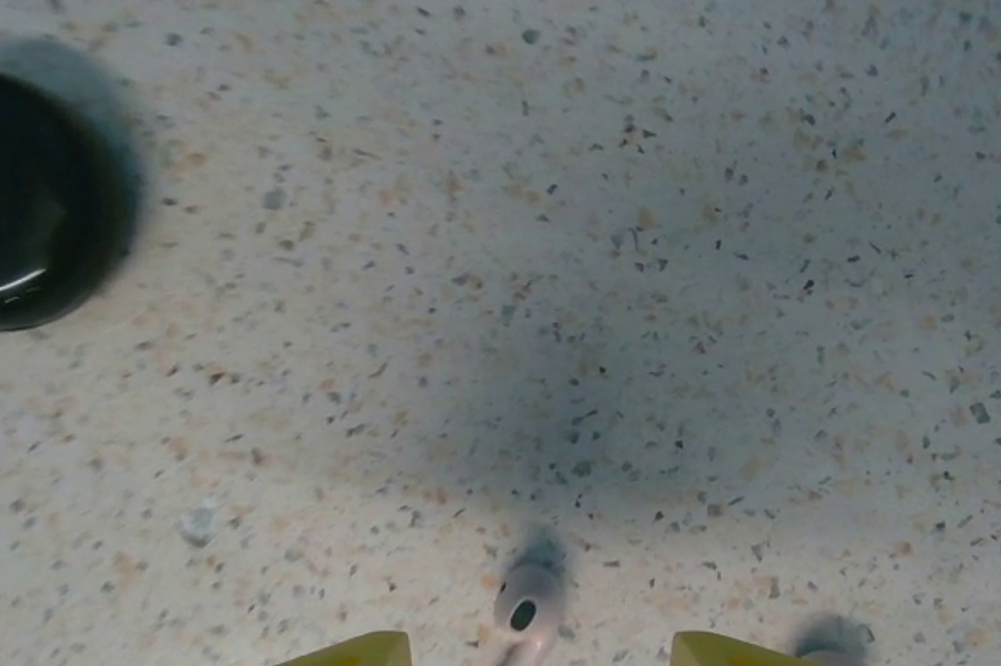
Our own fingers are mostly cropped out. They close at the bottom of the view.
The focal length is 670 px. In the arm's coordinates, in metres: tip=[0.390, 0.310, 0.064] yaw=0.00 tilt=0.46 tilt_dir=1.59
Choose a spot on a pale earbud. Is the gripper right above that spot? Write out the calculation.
Pale earbud: pixel (530, 607)
Spot straight below the gripper: (541, 597)
Offset right in the image ≈ -0.002 m
Offset up in the image ≈ -0.002 m
Image right, in the arm's axes = (cos(yaw), sin(yaw)) = (cos(0.00), sin(0.00)) = (1.000, 0.000)
Image up, in the arm's axes = (-sin(yaw), cos(yaw)) = (0.000, 1.000)
Move = offset right × image right + offset up × image up = -0.002 × (1.000, 0.000) + (-0.002) × (0.000, 1.000) = (-0.002, -0.002) m
Goal = tip + move = (0.390, 0.310) + (-0.002, -0.002) = (0.388, 0.308) m
Length of the move = √((-0.002)² + (-0.002)²) = 0.003 m
Lined up (within 0.02 m)? 0.003 < 0.02, so yes
